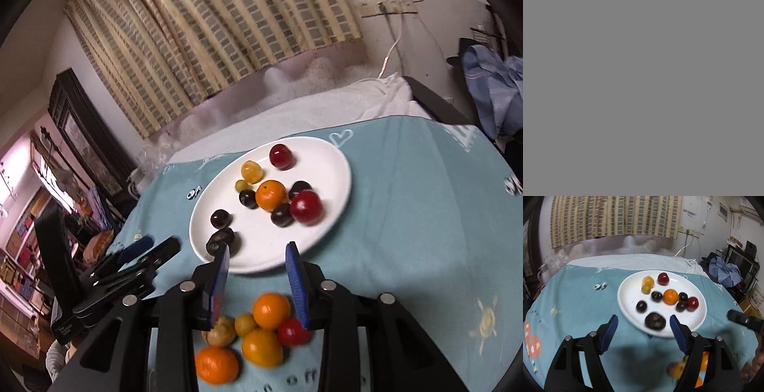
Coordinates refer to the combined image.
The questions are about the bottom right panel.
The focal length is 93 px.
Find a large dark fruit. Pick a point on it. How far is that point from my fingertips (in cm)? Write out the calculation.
Where the fingertips would meet: at (643, 315), depth ≈ 13.1 cm
Large dark fruit: at (655, 322), depth ≈ 17.5 cm
Forward = object depth − fingertip depth = 17.5 − 13.1 = 4.4 cm
Right of the fingertips ≈ 2.4 cm
Down from the fingertips ≈ 2.7 cm
Straight-line distance = √(forward² + right² + down²) = √(4.4² + 2.4² + 2.7²) = 5.7 cm
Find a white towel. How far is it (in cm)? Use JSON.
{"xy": [628, 260], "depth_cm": 47.7}
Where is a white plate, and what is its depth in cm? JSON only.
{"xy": [699, 320], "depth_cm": 18.7}
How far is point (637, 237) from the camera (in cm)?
87.0
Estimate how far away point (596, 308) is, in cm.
22.4
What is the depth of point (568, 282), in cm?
29.1
